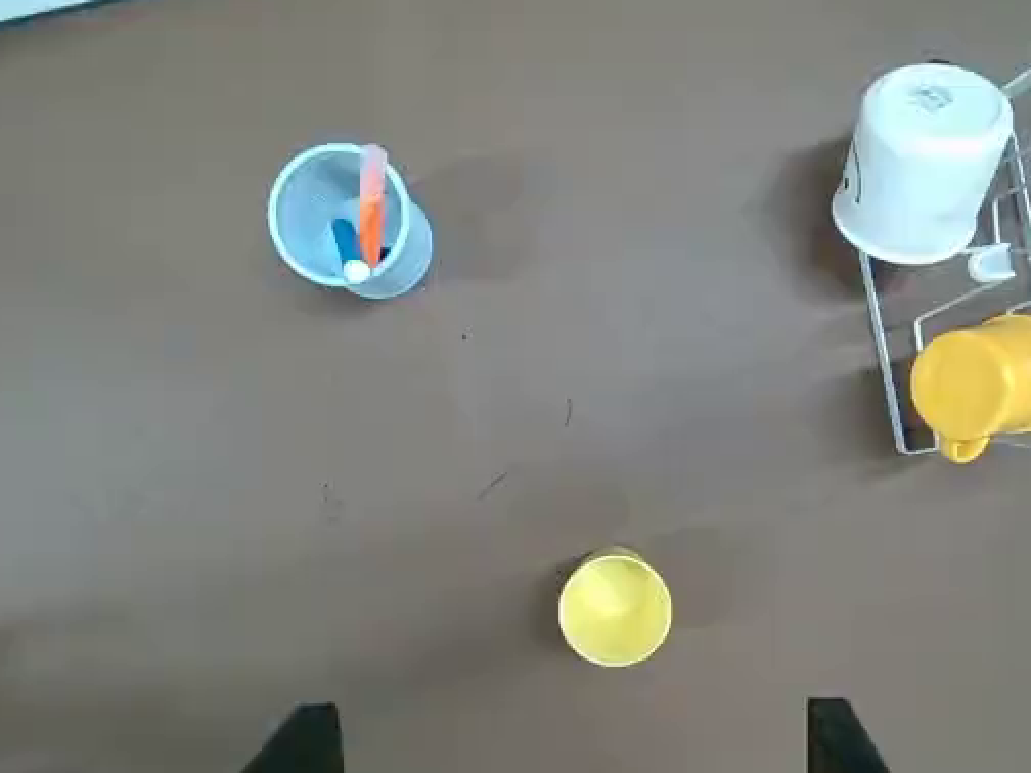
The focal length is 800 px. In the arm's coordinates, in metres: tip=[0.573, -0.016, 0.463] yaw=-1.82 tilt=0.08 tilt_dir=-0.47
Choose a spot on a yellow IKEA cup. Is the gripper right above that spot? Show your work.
Yellow IKEA cup: at (997, 377)
Spot straight below the gripper: (605, 476)
Gap right in the image: about 0.224 m
Gap up in the image: about 0.070 m
Image right, in the arm's axes = (cos(yaw), sin(yaw)) = (cos(-1.82), sin(-1.82)) = (-0.247, -0.969)
Image up, in the arm's axes = (-sin(yaw), cos(yaw)) = (0.969, -0.247)
Move = gap right * image right + gap up * image up = 0.224 * (-0.247, -0.969) + 0.070 * (0.969, -0.247) = (0.013, -0.234) m
Target = tip + move = (0.573, -0.016) + (0.013, -0.234) = (0.586, -0.250) m
Distance to move = sqrt(0.013^2 + (-0.234)^2) = 0.234 m
Lined up (within 0.02 m)? 0.234 >= 0.02, so no
